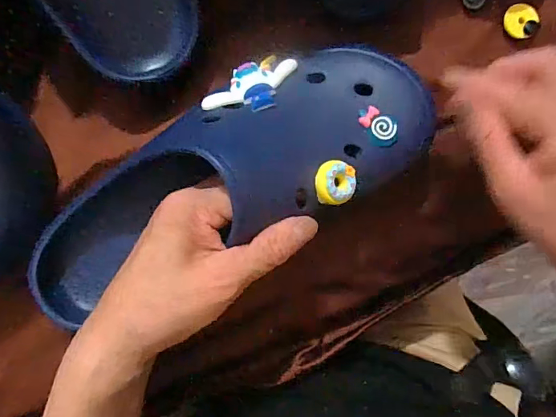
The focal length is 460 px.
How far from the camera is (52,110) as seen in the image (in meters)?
0.314

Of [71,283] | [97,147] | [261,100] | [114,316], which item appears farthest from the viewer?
[97,147]

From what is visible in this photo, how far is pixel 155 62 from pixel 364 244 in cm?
18.2

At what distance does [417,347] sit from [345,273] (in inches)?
4.97

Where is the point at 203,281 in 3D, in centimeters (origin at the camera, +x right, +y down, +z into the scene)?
(-3.5, 3.5, 22.0)

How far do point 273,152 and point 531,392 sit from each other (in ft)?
1.430

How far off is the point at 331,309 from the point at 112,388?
153mm

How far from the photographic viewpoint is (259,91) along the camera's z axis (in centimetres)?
25.9

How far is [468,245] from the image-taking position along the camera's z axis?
32.4cm

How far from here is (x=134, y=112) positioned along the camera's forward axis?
0.329 meters

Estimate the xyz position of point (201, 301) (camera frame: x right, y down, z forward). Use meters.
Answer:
(-0.036, 0.044, 0.221)

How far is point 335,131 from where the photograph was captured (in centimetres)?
27.3

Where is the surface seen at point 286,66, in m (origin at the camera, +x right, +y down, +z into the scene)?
(0.005, -0.083, 0.271)

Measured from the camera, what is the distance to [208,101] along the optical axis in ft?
0.873

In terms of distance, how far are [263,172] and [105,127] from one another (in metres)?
0.134

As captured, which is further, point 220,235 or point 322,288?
point 322,288

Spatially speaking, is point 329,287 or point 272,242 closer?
point 272,242

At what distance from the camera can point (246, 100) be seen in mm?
261

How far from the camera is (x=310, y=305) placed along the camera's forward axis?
320mm

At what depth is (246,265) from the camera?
0.227m

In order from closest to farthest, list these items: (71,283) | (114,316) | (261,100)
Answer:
1. (114,316)
2. (261,100)
3. (71,283)

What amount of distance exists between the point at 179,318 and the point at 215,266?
3.0 centimetres

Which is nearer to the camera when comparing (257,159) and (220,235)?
(220,235)
